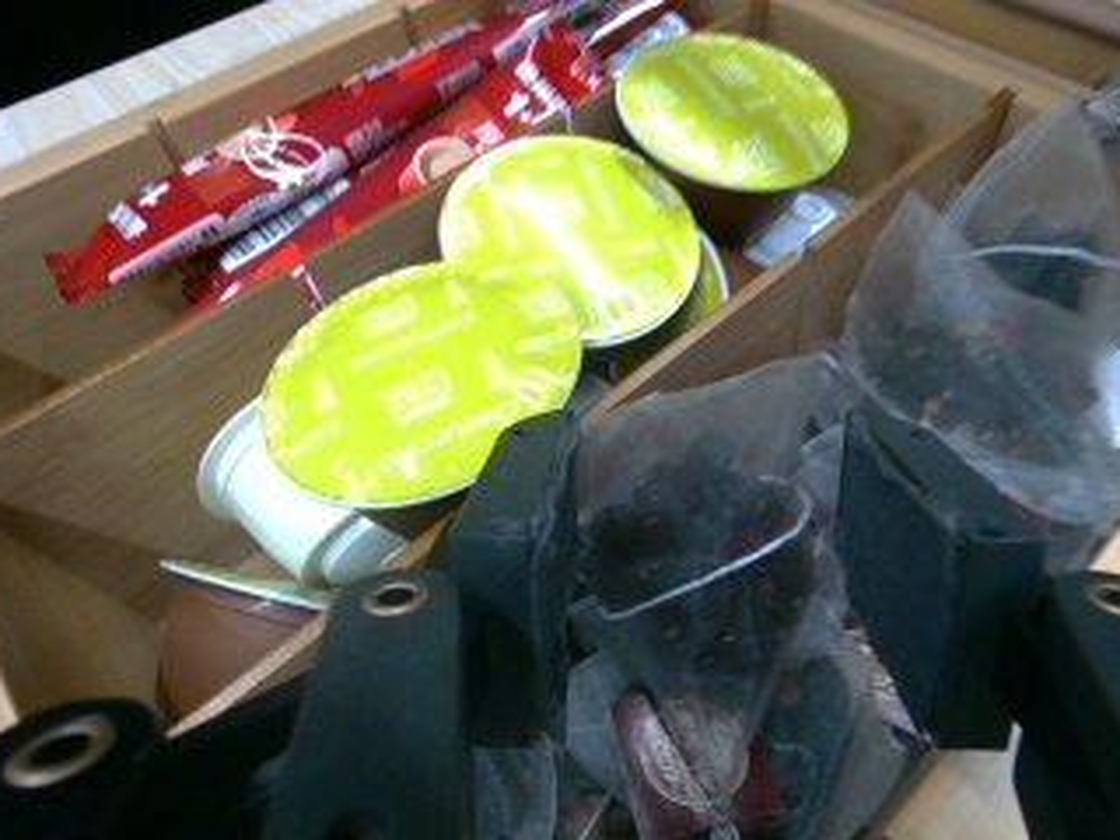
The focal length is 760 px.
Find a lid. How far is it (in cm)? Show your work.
Location: (439, 355)
Opposite edges: (297, 481), (534, 279)
Size in the image = √((534 - 297)² + (481 - 279)²) = 311 px
Actual size ≈ 5.1 cm
Distance = focal length · actual size / size in the image = 760 · 5.1 / 311 = 12.5 cm
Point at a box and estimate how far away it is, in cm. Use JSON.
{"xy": [68, 404], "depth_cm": 13.1}
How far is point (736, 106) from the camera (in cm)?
16.8
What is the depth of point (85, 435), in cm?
13.6
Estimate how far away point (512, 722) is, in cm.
7.3
